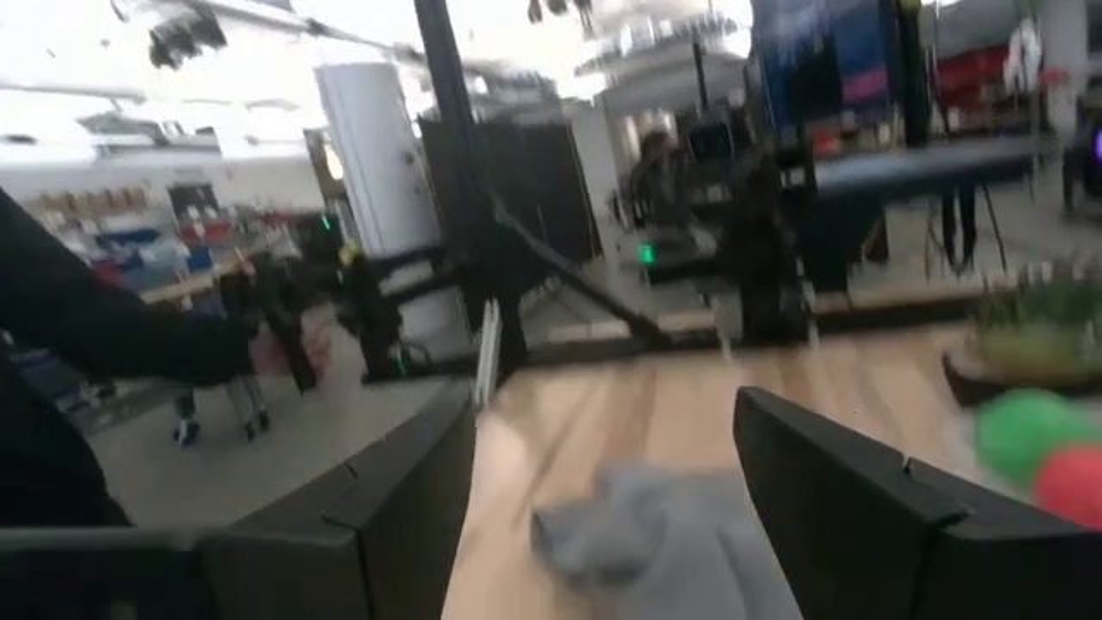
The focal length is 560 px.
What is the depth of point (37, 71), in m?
3.750
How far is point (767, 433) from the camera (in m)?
0.092
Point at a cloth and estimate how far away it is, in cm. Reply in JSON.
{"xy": [663, 543], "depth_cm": 31.4}
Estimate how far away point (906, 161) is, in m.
1.138
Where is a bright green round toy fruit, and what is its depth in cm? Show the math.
Location: (1030, 421)
Edge pixels: (982, 459), (1072, 404)
Apparent span = √((1072 − 982)² + (459 − 404)²) = 105 px
True span ≈ 5.0 cm
Distance from the camera = focal length × true span / apparent span = 560 × 5.0 / 105 = 26.7 cm
